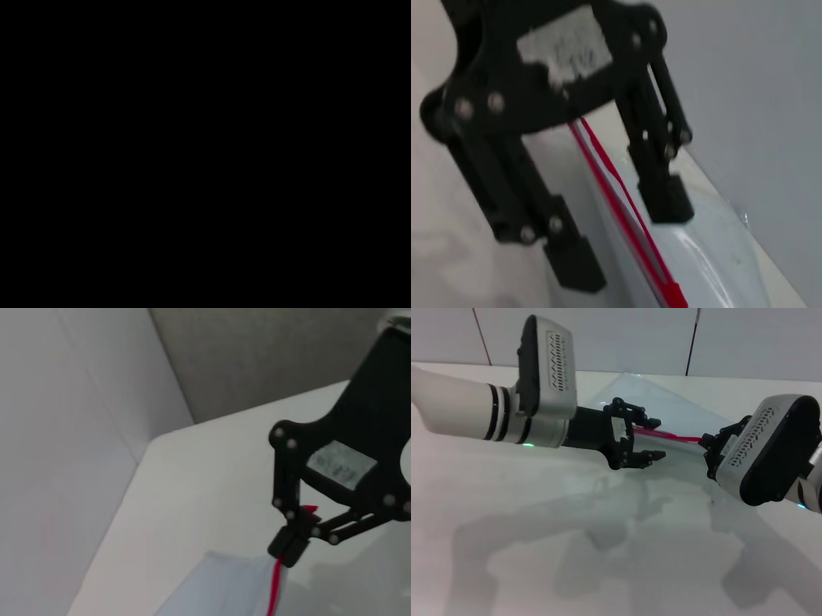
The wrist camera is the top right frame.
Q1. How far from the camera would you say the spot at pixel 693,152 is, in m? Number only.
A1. 0.49

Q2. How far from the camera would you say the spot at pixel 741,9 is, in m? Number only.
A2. 0.45

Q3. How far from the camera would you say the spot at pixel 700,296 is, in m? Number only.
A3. 0.37

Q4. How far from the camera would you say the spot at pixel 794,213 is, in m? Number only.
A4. 0.43

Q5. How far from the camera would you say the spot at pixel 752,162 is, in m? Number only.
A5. 0.45

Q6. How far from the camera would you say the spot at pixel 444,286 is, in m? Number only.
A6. 0.28

